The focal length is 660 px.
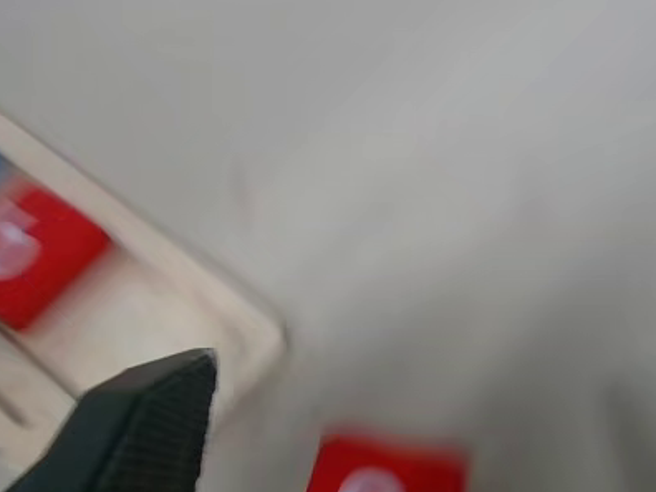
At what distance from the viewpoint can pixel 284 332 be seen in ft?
0.508

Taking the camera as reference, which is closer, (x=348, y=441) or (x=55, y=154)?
(x=348, y=441)

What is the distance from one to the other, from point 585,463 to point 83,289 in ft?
0.401

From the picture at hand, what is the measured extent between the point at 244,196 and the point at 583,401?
10.0cm

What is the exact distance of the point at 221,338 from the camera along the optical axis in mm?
155

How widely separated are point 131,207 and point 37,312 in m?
0.038

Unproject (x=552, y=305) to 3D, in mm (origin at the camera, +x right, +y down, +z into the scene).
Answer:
(53, 14, 150)

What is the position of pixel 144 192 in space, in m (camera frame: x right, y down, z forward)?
(-0.049, -0.014, 0.184)

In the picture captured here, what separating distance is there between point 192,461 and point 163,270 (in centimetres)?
8.3

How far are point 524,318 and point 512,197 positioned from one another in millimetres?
36

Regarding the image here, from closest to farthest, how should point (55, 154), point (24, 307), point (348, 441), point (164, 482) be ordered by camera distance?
point (164, 482) < point (348, 441) < point (24, 307) < point (55, 154)

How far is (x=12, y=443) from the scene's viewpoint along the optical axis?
0.147 meters

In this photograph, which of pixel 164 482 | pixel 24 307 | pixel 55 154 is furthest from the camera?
pixel 55 154

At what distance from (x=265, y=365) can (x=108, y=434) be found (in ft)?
0.267

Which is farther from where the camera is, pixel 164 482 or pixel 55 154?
pixel 55 154

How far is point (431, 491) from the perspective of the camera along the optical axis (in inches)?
4.74

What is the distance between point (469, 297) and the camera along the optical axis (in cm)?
15.5

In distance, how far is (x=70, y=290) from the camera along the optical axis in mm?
162

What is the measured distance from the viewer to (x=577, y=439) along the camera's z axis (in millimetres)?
130

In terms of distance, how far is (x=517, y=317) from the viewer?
150 millimetres

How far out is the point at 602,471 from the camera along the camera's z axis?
12.5cm

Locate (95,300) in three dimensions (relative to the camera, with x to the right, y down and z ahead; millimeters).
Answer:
(-56, 14, 164)

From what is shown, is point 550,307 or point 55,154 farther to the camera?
point 55,154
